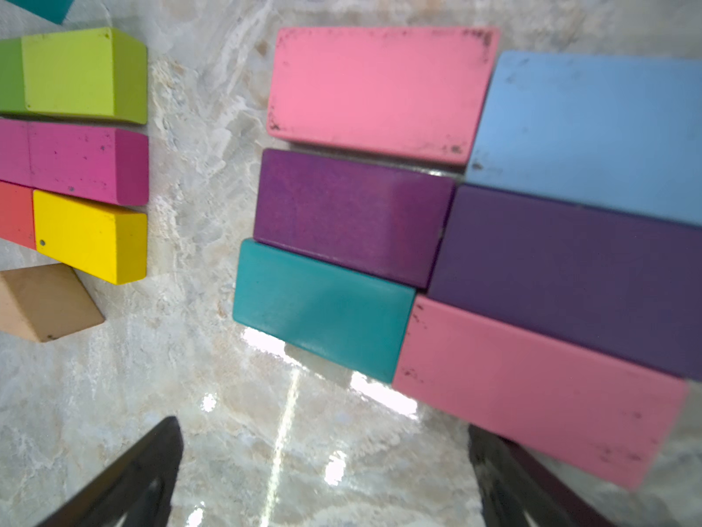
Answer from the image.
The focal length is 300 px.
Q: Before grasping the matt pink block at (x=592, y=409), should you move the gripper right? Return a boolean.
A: True
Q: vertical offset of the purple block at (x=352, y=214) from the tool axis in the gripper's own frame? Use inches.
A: Up 2.4 in
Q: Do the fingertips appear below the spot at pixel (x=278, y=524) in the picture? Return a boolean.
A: False
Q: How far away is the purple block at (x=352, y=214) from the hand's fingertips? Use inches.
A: 2.6 in
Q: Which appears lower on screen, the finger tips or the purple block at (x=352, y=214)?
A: The finger tips
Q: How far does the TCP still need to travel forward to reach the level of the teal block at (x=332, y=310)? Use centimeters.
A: 1.7 cm
